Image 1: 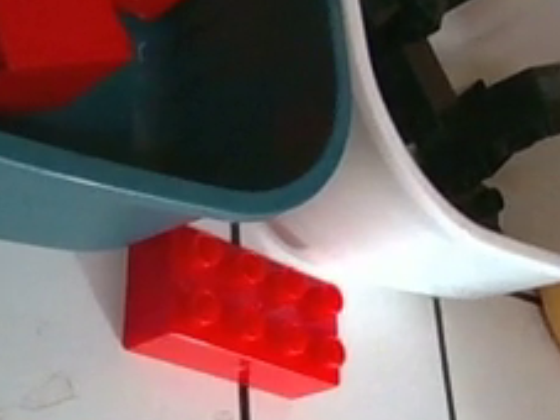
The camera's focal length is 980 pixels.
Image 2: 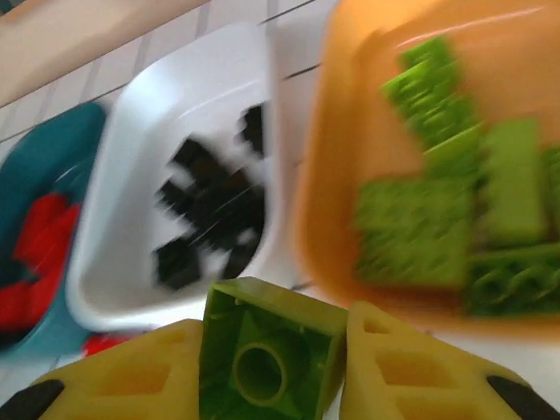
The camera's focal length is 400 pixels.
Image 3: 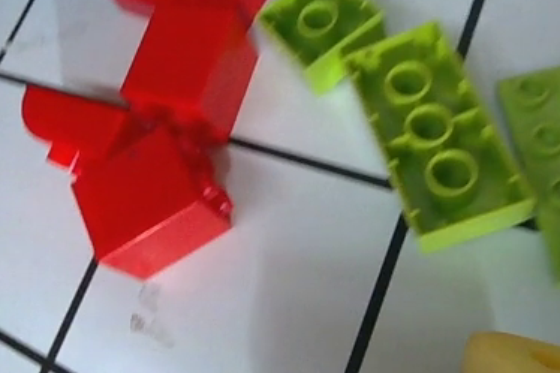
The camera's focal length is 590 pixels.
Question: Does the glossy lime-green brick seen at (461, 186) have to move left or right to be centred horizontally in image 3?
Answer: left

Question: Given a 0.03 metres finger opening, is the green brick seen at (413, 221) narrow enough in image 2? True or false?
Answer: false

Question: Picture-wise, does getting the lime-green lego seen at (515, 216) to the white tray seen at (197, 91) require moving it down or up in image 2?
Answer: up

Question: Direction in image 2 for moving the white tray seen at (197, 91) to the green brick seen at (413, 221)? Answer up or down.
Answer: down

